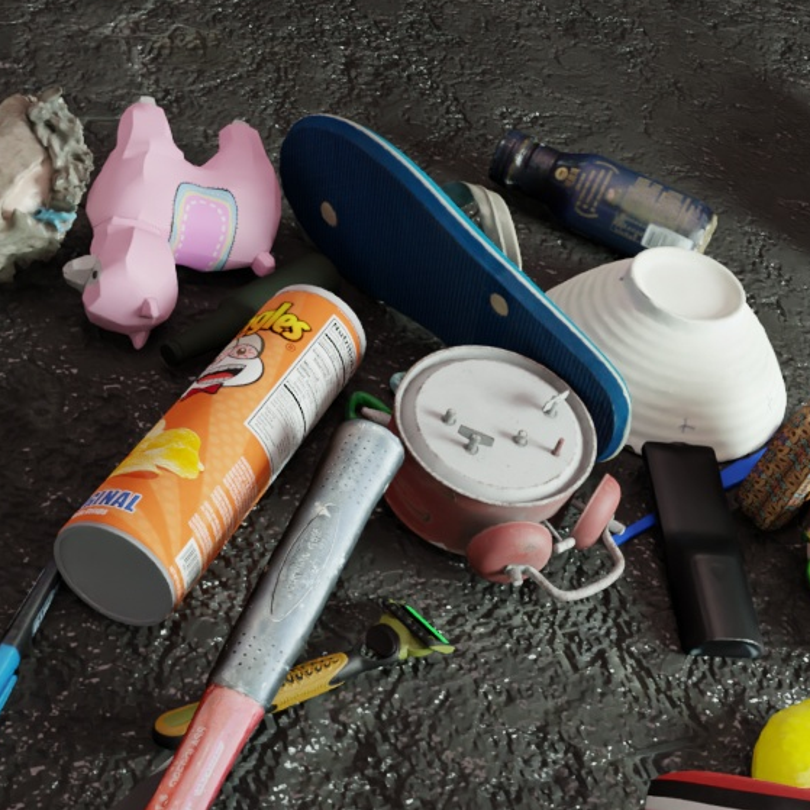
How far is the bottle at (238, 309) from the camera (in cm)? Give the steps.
Edge pixels: (161, 353), (332, 264)
Real size across the line of sight ~ 11.2 cm
Size in the image = sqrt((332 - 161)**2 + (353 - 264)**2) = 193 px
Focal length ~ 1330 px
Distance = focal length * real size / size in the image = 1330 * 11.2 / 193 = 77.2 cm
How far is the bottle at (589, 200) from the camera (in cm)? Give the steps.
Edge pixels: (495, 151), (706, 249)
Real size across the line of sight ~ 16.3 cm
Size in the image = sqrt((706 - 495)**2 + (249 - 151)**2) = 233 px
Distance = focal length * real size / size in the image = 1330 * 16.3 / 233 = 93.0 cm
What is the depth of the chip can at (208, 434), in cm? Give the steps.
Edge pixels: (337, 296), (89, 606)
Real size across the line of sight ~ 20.1 cm
Size in the image = sqrt((337 - 89)**2 + (606 - 296)**2) = 397 px
Distance = focal length * real size / size in the image = 1330 * 20.1 / 397 = 67.3 cm
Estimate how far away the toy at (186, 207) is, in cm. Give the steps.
Edge pixels: (142, 96), (140, 347)
Real size across the line of sight ~ 14.8 cm
Size in the image = sqrt((142 - 140)**2 + (347 - 96)**2) = 251 px
Distance = focal length * real size / size in the image = 1330 * 14.8 / 251 = 78.4 cm
